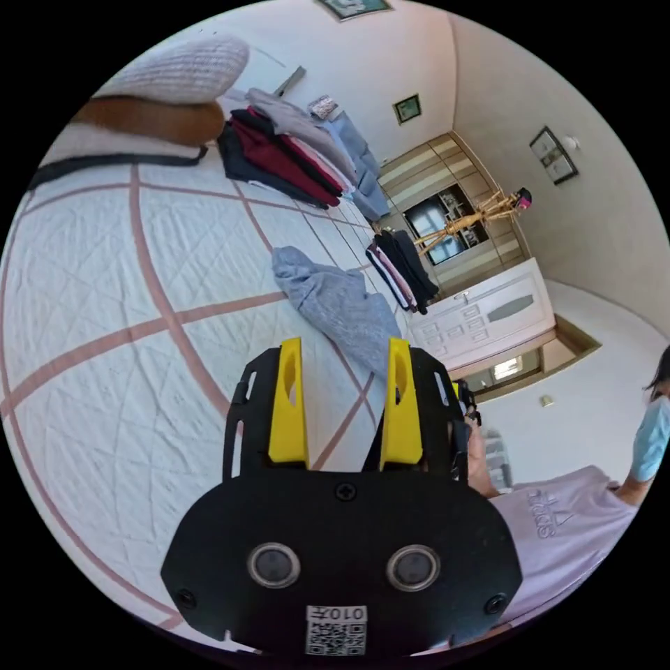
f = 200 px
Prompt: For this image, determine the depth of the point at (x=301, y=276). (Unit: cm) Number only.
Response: 30.9

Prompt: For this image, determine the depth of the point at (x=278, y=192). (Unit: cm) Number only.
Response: 43.8

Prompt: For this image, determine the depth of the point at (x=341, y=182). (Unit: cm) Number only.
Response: 49.4

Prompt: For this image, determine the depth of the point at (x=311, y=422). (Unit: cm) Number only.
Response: 25.1

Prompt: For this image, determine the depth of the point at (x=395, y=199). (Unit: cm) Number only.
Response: 374.1

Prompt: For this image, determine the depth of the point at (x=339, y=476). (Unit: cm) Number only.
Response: 5.1

